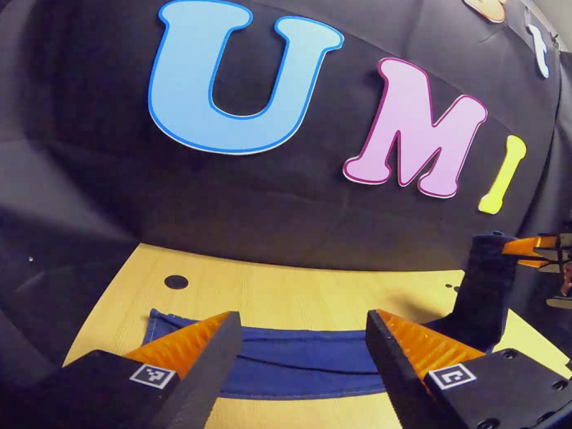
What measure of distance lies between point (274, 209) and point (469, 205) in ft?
1.736

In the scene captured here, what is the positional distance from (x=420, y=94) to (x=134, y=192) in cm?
65.4

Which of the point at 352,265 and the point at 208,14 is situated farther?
the point at 352,265

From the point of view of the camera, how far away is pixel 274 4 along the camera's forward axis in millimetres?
320

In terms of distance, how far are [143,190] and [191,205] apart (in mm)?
119

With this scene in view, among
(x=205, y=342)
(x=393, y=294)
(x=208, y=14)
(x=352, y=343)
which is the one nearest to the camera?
(x=205, y=342)

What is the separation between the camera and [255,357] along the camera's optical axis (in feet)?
1.307

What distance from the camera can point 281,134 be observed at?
0.458 meters

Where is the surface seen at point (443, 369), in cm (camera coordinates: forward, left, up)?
(6.8, -5.6, -6.7)

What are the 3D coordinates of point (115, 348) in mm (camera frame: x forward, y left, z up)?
(328, 299, -269)

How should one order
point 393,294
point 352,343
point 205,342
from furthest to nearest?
point 393,294 > point 352,343 > point 205,342

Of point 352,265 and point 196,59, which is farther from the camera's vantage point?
point 352,265

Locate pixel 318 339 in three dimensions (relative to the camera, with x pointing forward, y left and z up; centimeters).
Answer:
(46.1, -5.9, -28.1)

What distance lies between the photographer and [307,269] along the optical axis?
0.683 metres

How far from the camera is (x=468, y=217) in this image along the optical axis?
0.620m

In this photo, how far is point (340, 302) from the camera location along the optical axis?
1.899 feet

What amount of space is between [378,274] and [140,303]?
613 millimetres

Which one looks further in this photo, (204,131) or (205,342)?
(204,131)

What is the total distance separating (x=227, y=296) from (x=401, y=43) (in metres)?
0.708

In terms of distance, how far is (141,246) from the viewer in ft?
2.031

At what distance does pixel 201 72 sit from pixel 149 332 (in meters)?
0.534

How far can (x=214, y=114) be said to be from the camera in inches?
16.83

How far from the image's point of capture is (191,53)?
14.01 inches
